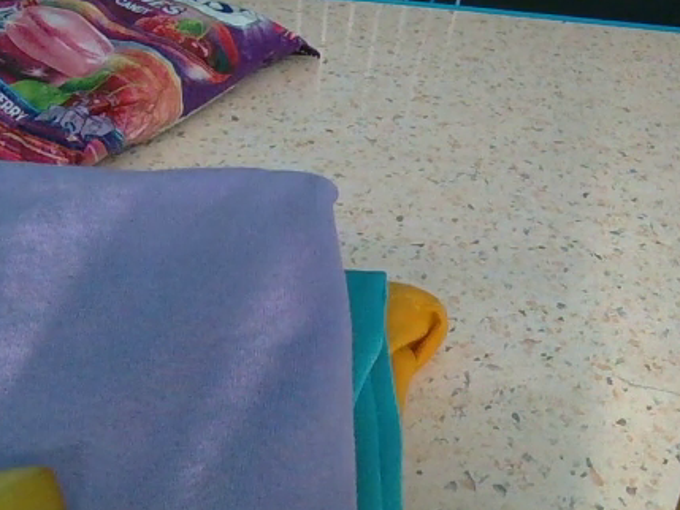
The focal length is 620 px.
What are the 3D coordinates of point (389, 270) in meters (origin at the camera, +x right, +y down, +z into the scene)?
(0.019, 0.006, 0.237)

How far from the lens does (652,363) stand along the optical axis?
216mm

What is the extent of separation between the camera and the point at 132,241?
5.23 inches

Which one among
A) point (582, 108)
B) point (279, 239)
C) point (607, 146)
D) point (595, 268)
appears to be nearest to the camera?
point (279, 239)

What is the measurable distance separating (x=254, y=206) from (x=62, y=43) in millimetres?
179

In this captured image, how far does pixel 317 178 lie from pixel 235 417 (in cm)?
6.7

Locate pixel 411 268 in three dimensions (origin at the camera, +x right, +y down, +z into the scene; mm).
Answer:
(28, 5, 239)

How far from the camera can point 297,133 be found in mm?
292

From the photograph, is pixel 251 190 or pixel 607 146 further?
pixel 607 146

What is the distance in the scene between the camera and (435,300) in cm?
19.8

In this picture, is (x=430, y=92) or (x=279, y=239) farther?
(x=430, y=92)

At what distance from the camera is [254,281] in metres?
0.128

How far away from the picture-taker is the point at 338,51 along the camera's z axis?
350 millimetres

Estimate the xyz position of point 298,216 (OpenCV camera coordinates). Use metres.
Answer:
(-0.009, -0.009, 0.141)

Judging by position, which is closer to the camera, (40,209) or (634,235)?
(40,209)

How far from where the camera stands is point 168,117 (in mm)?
264

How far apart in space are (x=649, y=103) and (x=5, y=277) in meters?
0.341

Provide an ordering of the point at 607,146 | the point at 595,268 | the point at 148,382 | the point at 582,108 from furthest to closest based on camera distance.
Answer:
the point at 582,108, the point at 607,146, the point at 595,268, the point at 148,382

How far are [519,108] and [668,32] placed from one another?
0.173m

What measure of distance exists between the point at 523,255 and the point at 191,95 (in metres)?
0.157

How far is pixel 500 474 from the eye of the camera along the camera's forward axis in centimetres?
18.1

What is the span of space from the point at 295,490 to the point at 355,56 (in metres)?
0.291

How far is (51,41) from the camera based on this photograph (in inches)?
10.56
